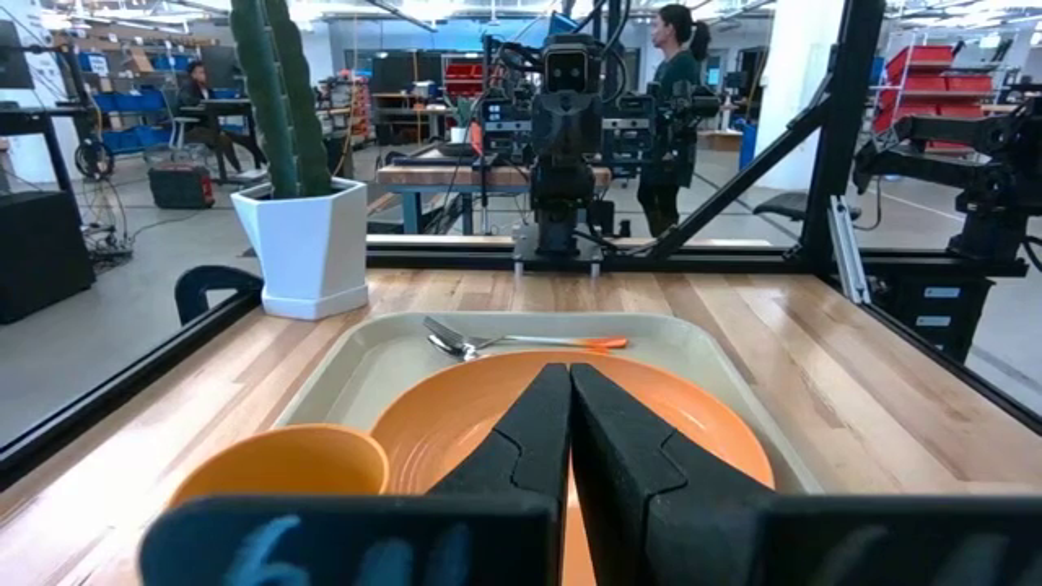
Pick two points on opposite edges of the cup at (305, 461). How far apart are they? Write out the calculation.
Real span ~ 7.4 cm
Endpoints: (195, 468), (387, 456)
Span in pixels = sqrt((387 - 195)**2 + (468 - 456)**2) = 192 px
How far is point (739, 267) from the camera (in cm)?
74.7
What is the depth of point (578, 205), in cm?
73.6
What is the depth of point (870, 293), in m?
0.642
